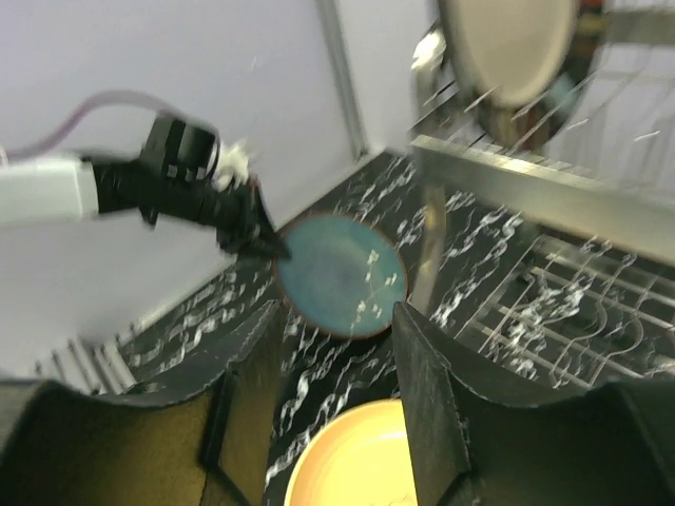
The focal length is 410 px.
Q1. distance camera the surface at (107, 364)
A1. 0.694 m

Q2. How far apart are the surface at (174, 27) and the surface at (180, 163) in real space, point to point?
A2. 0.328 m

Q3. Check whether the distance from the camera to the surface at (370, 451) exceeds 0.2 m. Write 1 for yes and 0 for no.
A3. 1

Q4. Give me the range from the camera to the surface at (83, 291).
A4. 0.724 m

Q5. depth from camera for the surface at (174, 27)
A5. 0.652 m

